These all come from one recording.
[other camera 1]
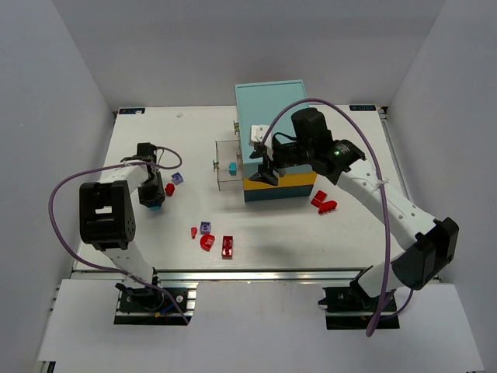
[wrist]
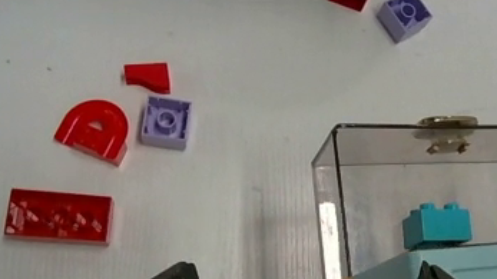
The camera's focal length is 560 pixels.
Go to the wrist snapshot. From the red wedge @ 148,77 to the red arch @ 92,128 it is 5.6 centimeters.
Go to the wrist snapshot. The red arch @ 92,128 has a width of 4.7 centimeters.
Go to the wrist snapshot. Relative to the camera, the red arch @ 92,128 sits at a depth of 40.1 centimeters.
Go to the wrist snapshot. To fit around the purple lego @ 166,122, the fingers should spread 3.3 centimeters.
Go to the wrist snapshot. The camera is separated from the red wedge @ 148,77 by 41.9 centimeters.
